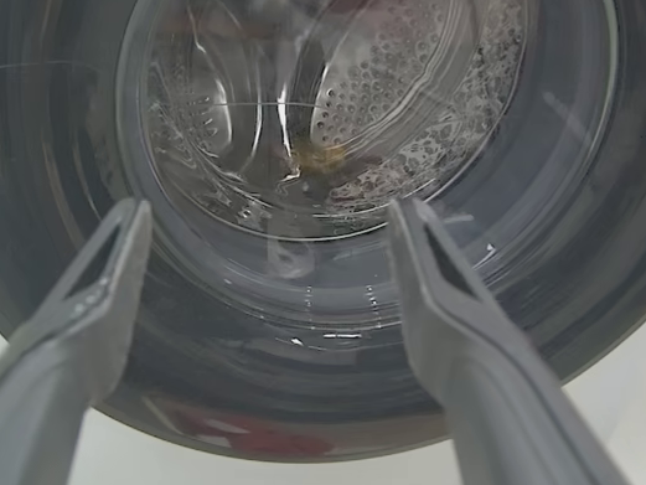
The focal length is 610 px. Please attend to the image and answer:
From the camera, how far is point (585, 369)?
47.9 cm

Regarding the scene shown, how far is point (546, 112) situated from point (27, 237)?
1.080ft

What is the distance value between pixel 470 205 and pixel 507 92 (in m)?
0.084

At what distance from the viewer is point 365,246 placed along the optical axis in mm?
439

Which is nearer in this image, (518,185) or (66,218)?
(66,218)

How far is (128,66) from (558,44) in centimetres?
25.7

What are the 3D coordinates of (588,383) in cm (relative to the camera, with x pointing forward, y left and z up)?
(54.1, -22.3, -11.9)

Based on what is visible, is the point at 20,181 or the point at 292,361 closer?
the point at 20,181

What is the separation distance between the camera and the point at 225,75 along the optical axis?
0.347 meters

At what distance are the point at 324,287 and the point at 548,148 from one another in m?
0.178

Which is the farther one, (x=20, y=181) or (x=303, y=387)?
(x=303, y=387)

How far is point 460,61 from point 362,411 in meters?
0.246

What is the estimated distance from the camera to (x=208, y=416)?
0.406 m

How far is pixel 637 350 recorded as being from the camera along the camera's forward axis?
53.6 centimetres

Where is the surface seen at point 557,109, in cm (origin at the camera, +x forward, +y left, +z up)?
(40.1, -15.1, 8.6)

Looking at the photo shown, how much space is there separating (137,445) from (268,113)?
10.26 inches

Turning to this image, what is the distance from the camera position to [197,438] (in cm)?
41.0

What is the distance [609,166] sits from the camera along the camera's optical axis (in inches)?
16.05

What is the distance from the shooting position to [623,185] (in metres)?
0.411

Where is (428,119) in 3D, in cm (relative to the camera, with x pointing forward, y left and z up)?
(40.3, -6.9, 8.1)

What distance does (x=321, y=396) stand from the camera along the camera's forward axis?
1.404 ft
